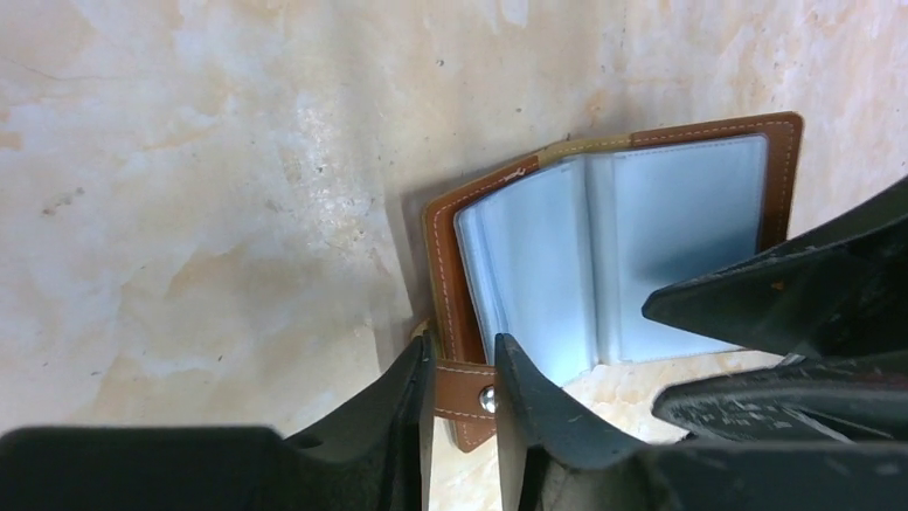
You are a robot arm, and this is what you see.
In this photo, which way must the card holder near (464, 379) travel vertically to reach the wallet: up or down?
Answer: up
So in this frame, is the wallet off to the left or the right of the gripper?
Answer: right
Which side is the card holder near (464, 379) on compared to the wallet in the image, right or left?
Answer: left
If the gripper moves 100 mm straight forward, do its fingertips overshoot the position level with the wallet?
Answer: yes
